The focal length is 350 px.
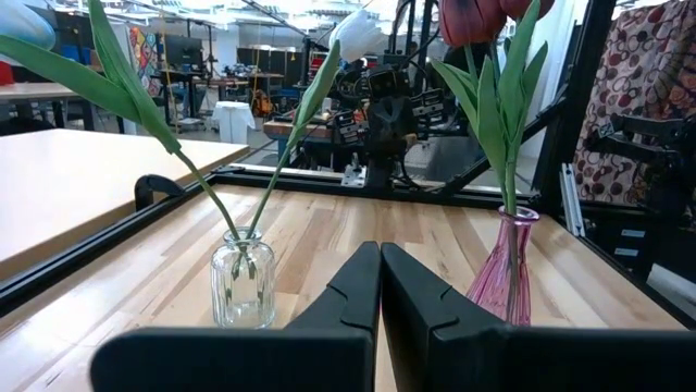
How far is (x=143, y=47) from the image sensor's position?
15.079ft

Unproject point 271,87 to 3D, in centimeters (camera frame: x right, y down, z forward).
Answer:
(-115.0, -161.4, 511.7)

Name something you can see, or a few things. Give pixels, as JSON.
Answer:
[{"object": "clear vase", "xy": [244, 285]}]

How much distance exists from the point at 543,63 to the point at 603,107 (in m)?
3.12

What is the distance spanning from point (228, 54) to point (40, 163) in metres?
4.74

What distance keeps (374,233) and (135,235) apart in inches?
14.69

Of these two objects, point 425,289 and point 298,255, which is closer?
point 425,289

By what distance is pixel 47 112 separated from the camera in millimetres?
2970

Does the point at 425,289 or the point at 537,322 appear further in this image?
the point at 537,322

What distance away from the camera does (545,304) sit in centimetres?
43.1

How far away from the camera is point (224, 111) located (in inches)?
188.81

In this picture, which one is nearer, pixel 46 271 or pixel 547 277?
pixel 46 271

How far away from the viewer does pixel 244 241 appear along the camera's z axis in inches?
13.01

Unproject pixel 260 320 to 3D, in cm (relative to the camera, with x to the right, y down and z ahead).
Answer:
(-8.9, 12.1, 34.7)

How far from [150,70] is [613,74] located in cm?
516.5

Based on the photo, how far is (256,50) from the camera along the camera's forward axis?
501.0 centimetres

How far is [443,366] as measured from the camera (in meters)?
0.06

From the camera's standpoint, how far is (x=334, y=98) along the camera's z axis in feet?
5.63
